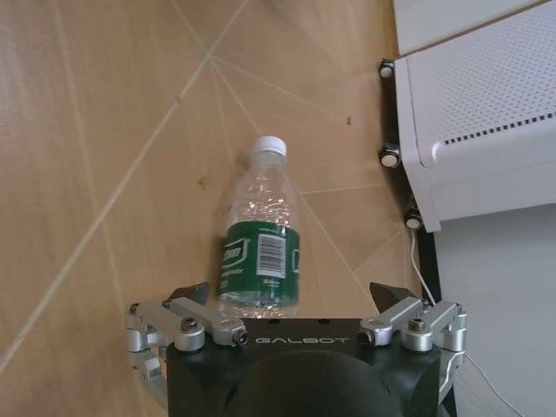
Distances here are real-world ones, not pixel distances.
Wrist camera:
dist pixel 537,156 to pixel 257,313: 0.863 m
closer to camera (pixel 257,313 vs pixel 537,248): pixel 257,313
pixel 135,254 compared to pixel 515,16, nearer: pixel 135,254
pixel 397,29 depth value: 1.357 m
pixel 537,156 observed depth: 0.796 m
distance camera to pixel 207,240: 0.274 m
est. distance pixel 207,240 to pixel 515,16: 1.263 m
range pixel 397,29 to pixel 537,248: 0.955 m
